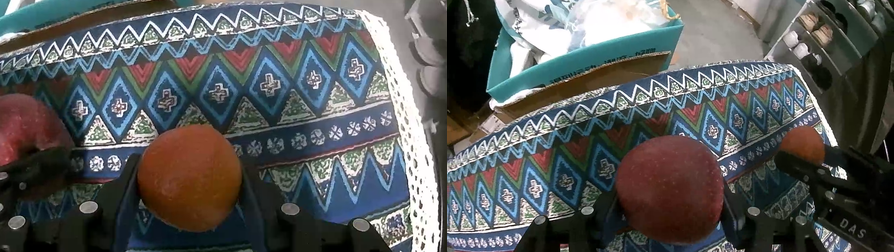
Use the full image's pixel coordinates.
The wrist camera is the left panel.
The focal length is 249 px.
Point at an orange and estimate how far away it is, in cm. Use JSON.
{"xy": [189, 179], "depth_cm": 8.8}
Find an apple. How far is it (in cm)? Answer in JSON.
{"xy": [15, 134], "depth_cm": 11.7}
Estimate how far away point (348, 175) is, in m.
0.134
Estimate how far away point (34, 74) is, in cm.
18.3
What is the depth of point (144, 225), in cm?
15.0
